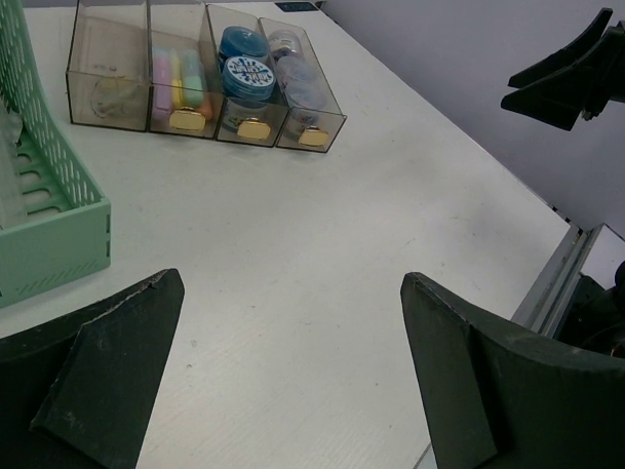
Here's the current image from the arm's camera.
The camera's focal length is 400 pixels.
The straight-line distance between the gripper tips and the pink highlighter is 14 inches.
